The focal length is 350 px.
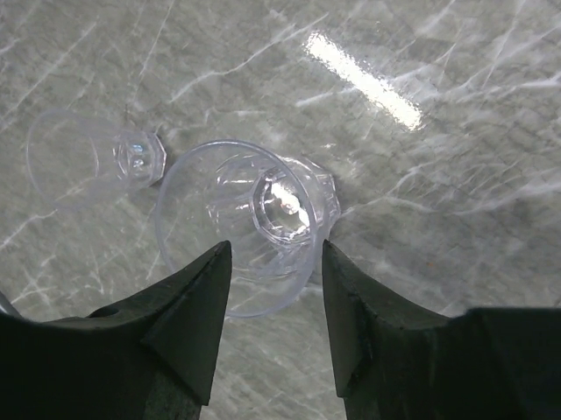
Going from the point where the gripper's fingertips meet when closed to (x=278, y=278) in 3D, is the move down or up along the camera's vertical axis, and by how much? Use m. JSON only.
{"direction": "down", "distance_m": 0.033}

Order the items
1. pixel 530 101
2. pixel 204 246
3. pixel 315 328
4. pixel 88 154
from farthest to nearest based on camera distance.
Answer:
pixel 88 154
pixel 204 246
pixel 315 328
pixel 530 101

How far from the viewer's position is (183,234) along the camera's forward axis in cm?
27.7

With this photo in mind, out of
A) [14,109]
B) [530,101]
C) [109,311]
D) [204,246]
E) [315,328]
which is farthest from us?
[14,109]

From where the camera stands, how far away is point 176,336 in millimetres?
80

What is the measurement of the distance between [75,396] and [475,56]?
0.728 feet

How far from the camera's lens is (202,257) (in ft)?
0.41

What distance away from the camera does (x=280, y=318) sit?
25.8 centimetres

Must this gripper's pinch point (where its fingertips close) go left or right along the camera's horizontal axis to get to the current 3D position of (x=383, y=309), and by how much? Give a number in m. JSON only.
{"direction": "right", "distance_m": 0.027}

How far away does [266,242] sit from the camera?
249mm

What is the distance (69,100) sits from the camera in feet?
0.98

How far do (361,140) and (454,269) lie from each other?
97 millimetres

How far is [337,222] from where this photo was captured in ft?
0.76

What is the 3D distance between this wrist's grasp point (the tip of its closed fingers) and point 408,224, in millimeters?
104

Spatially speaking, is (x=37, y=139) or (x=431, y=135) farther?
(x=37, y=139)

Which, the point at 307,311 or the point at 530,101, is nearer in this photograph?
the point at 530,101

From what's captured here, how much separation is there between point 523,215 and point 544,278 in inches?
1.50

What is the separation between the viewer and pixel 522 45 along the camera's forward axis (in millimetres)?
179

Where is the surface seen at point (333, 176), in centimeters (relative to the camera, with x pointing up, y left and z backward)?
(2.1, -3.0, -22.6)

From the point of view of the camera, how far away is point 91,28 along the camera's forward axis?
27.7 cm

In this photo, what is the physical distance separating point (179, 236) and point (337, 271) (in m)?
0.20

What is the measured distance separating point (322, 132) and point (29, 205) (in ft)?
1.01

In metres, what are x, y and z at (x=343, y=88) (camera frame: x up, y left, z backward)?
(0.075, -0.035, -0.215)

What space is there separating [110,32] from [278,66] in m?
0.15

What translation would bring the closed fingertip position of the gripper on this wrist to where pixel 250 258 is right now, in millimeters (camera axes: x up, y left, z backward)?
(-19, 22, -107)

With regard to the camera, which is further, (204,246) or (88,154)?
(88,154)

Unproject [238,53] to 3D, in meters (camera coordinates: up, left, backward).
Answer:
(0.106, 0.033, -0.236)
